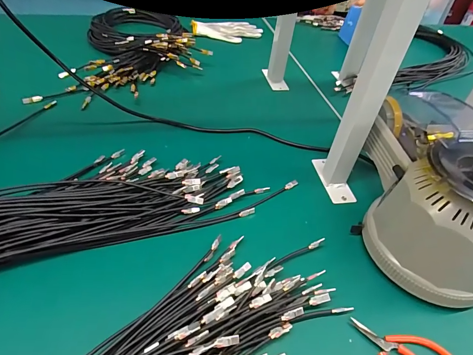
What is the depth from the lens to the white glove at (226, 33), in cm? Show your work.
Edges: (191, 30), (262, 33)
Physical size across the line of sight ≈ 20.4 cm
Size in pixels = √((262 − 191)² + (33 − 30)²) = 71 px
Focal length ≈ 320 px
Depth = focal length × physical size ÷ size in pixels = 320 × 20.4 ÷ 71 = 91.9 cm
